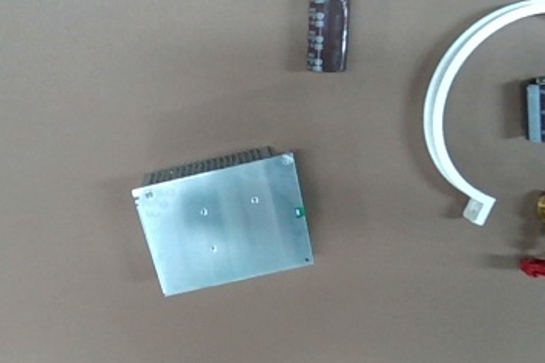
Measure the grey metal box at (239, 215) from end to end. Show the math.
True size: about 13.0 cm
Edge pixels: (145, 236), (303, 202)
Size in the image = sqrt((303 - 145)^2 + (236 - 202)^2) = 162 px
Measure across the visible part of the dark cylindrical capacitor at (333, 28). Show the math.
True size: about 2.8 cm
Edge pixels: (309, 27), (348, 29)
Size in the image = sqrt((348 - 309)^2 + (29 - 27)^2) = 39 px
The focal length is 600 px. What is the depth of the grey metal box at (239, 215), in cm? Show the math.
Depth = focal length * true size / size in the image = 600 * 13.0 / 162 = 48.1 cm
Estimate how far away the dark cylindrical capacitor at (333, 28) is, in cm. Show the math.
Depth = focal length * true size / size in the image = 600 * 2.8 / 39 = 43.1 cm
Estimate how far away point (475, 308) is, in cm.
55.8
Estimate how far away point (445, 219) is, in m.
0.524
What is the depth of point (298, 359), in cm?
57.9
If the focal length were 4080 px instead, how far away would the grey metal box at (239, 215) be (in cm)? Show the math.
Depth = focal length * true size / size in the image = 4080 * 13.0 / 162 = 327.4 cm
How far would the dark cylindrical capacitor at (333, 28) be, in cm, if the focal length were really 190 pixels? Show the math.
Depth = focal length * true size / size in the image = 190 * 2.8 / 39 = 13.6 cm
